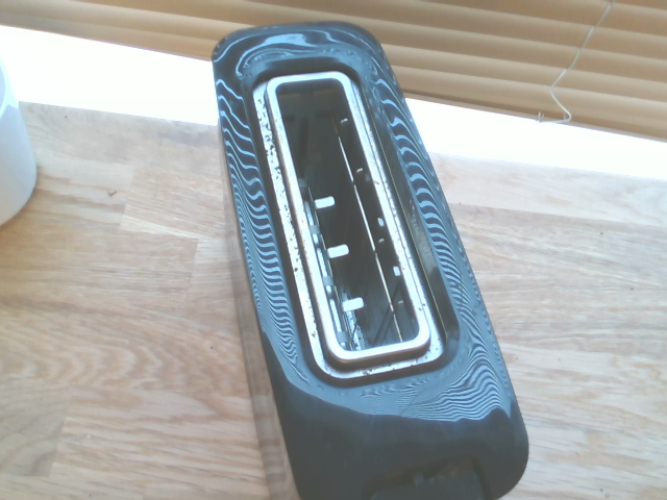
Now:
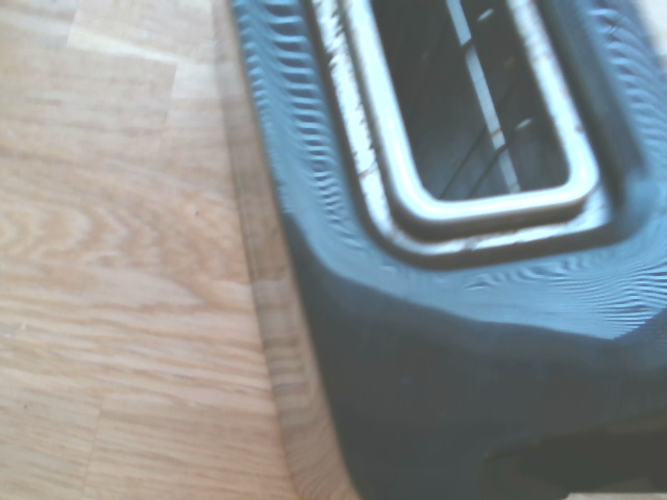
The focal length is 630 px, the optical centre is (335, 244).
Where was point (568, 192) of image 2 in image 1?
[416, 342]
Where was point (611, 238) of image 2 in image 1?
[437, 366]
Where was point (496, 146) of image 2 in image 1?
[391, 312]
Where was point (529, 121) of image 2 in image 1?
[402, 301]
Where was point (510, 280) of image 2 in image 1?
[384, 391]
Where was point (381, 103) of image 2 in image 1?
[319, 297]
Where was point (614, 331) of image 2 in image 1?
[433, 416]
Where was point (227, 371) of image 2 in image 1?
[234, 464]
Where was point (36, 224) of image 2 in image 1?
[98, 360]
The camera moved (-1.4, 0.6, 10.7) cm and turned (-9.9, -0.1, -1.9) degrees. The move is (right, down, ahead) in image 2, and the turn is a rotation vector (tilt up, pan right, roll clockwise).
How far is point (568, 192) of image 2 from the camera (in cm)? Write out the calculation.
Match in image 1: (416, 342)
Lens distortion: small
Without the rotation = (416, 342) rotated by (9.9, 0.1, 1.9) degrees = (415, 235)
Parallax in x = 415 - 568 = -153 px
Pixels from centre = 415 - 335 = 80 px
Depth = (focal length * move right - pixels from centre * move ahead) / parallax = (630 * (-1.4) - 80 * 10.7) / (-153) = (-882 - 856) / (-153) = -1738 / (-153) = 11.4 cm
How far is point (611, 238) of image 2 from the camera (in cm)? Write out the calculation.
Match in image 1: (437, 366)
Lens distortion: small
Without the rotation = (437, 366) rotated by (9.9, 0.1, 1.9) degrees = (434, 259)
Parallax in x = 434 - 611 = -177 px
Pixels from centre = 434 - 335 = 99 px
Depth = (focal length * move right - pixels from centre * move ahead) / parallax = (630 * (-1.4) - 99 * 10.7) / (-177) = (-882 - 1059.3) / (-177) = -1941.3 / (-177) = 11.0 cm
